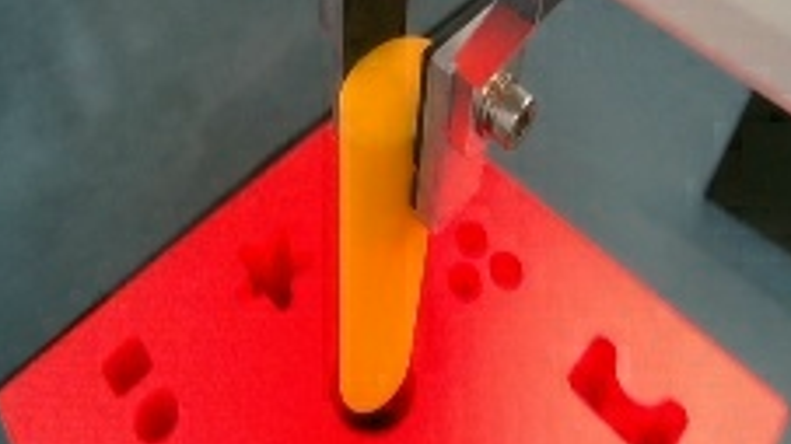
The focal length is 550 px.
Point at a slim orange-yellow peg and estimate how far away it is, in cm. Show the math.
Position in the image: (383, 242)
Endpoints: (383, 47), (383, 403)
Apparent span = 403 - 47 = 356 px
Physical span ≈ 10.2 cm
Depth = focal length · physical span / apparent span = 550 · 10.2 / 356 = 15.8 cm
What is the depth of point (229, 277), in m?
0.252
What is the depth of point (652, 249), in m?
0.318
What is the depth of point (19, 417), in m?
0.222
